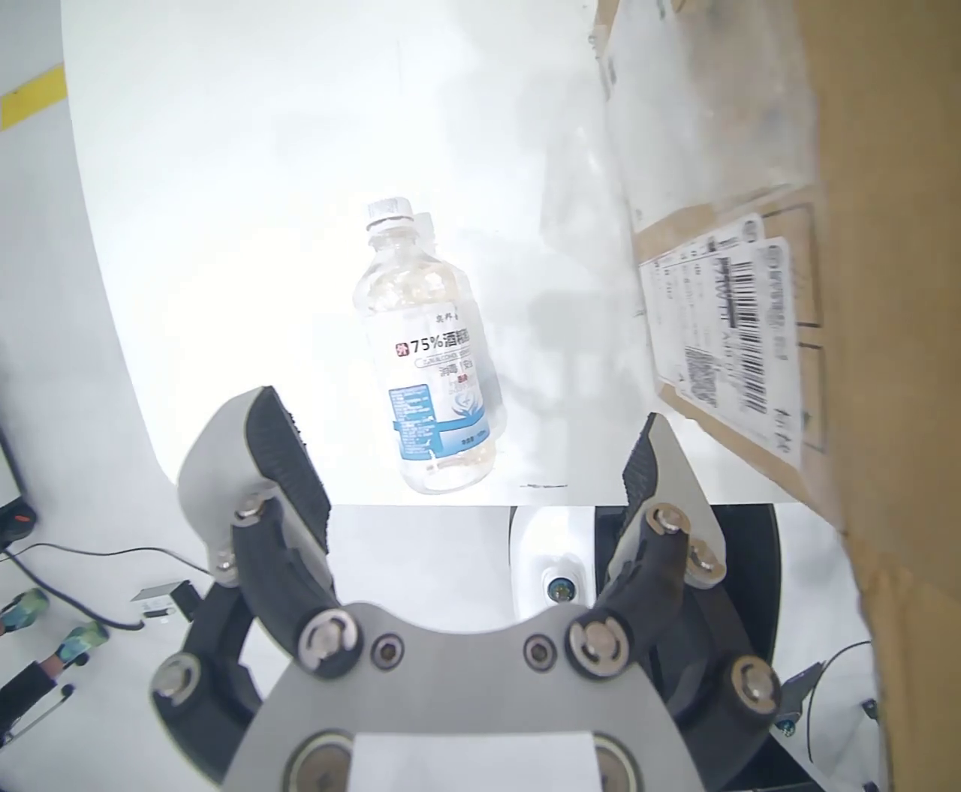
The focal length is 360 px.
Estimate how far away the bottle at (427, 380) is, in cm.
21.4
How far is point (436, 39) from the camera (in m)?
0.213
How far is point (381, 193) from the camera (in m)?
0.243
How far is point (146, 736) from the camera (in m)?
1.489
